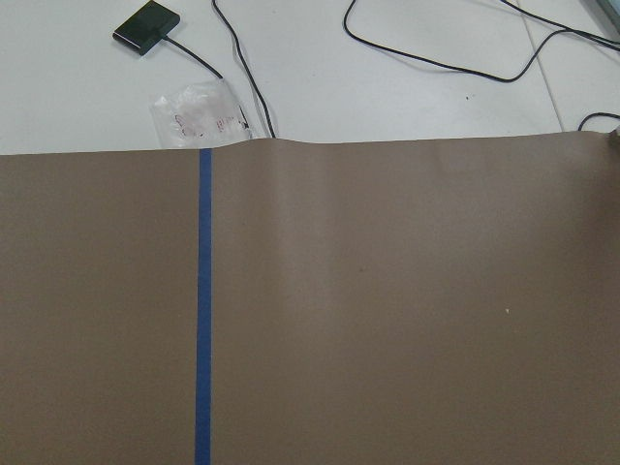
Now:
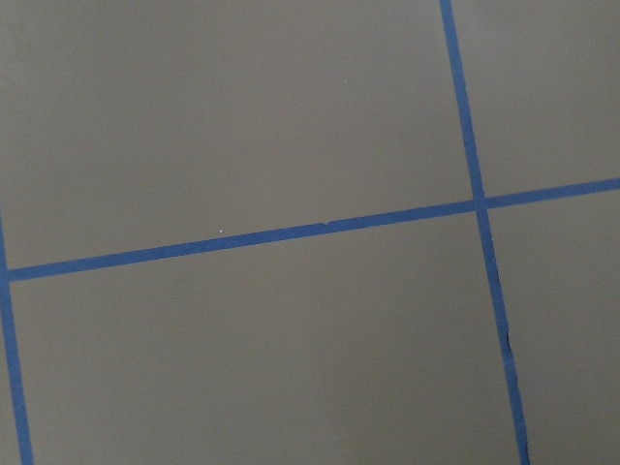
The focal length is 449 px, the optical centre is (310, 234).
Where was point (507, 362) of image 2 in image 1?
out of view
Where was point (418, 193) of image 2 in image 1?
out of view
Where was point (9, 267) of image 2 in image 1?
out of view
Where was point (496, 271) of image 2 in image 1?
out of view
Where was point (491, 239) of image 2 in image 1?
out of view
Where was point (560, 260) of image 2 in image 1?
out of view
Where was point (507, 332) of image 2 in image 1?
out of view
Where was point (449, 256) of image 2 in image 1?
out of view
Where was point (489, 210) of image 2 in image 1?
out of view
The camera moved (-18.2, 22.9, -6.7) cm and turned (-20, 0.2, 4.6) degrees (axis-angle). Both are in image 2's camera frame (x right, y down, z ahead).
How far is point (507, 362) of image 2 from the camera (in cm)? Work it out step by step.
In image 1: out of view, so can't triangulate
Depth ≈ 38.3 cm
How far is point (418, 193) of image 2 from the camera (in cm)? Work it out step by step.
In image 1: out of view, so can't triangulate
Depth ≈ 38.4 cm
